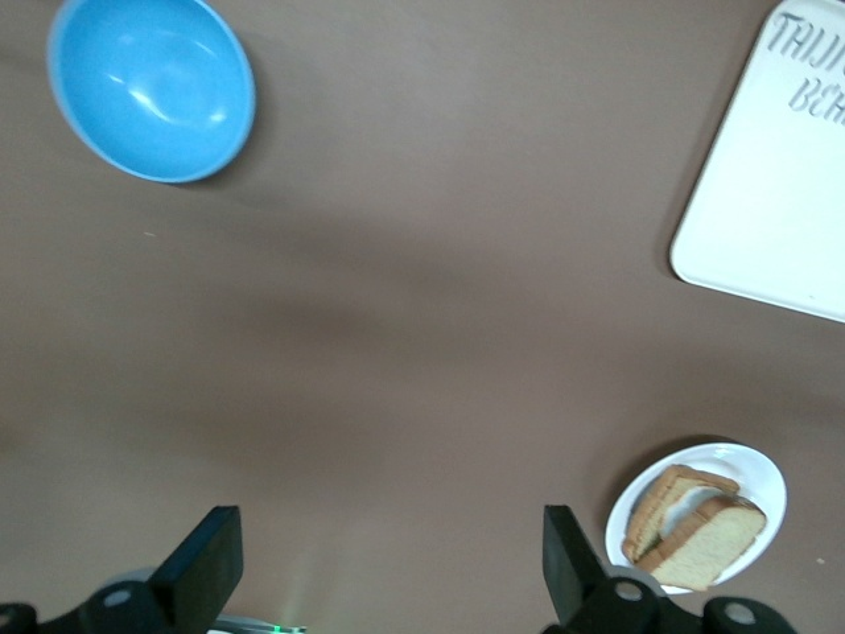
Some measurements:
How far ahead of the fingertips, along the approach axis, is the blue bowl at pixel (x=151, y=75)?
Around 248 mm to go.
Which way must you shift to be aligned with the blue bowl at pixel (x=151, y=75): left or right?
Left, that's it.
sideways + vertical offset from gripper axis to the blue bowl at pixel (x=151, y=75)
Go 203 mm left and 232 mm up.
